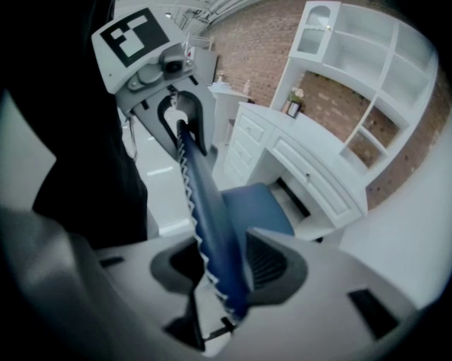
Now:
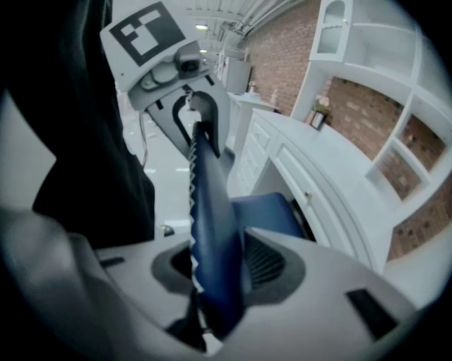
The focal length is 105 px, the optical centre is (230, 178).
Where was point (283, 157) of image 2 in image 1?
[281, 148]
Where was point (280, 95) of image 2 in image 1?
[252, 85]
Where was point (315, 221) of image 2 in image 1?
[315, 191]
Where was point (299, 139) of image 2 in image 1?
[292, 132]
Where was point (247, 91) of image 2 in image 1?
[215, 80]
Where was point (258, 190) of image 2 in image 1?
[254, 178]
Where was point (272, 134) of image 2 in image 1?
[266, 128]
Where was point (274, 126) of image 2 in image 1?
[268, 121]
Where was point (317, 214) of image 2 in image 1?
[316, 187]
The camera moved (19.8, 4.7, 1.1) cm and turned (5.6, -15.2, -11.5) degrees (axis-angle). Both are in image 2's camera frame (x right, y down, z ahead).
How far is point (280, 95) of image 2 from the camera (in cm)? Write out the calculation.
Match in image 1: (252, 85)
Lens distortion: too large to triangulate
Depth ≈ 119.2 cm
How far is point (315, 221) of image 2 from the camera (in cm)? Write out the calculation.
Match in image 1: (315, 191)
Lens distortion: too large to triangulate
Depth ≈ 28.5 cm
